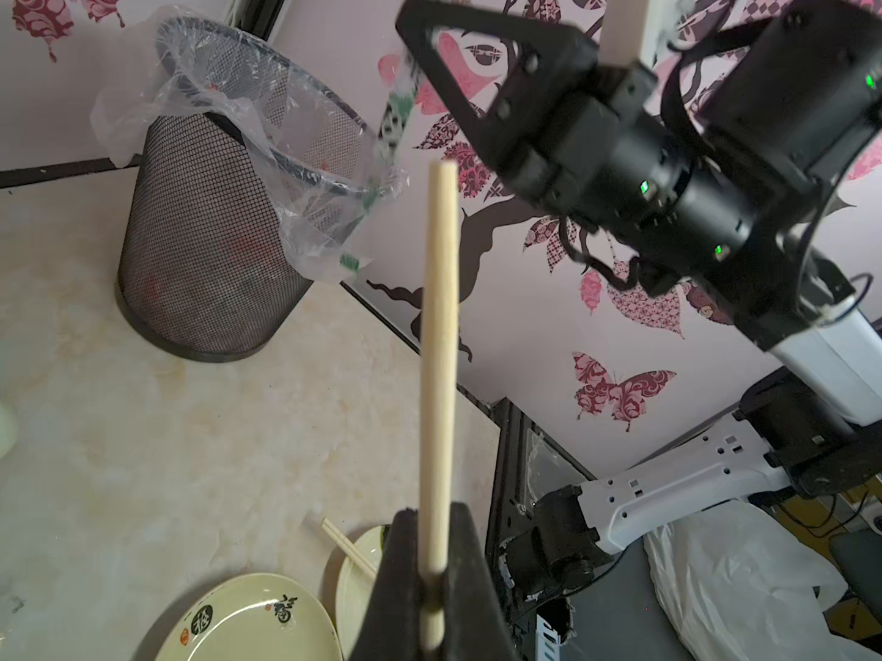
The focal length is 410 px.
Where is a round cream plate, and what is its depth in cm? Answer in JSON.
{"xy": [254, 633], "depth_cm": 33.7}
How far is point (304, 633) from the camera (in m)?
0.358
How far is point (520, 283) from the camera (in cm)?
74.2
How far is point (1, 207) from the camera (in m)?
0.437
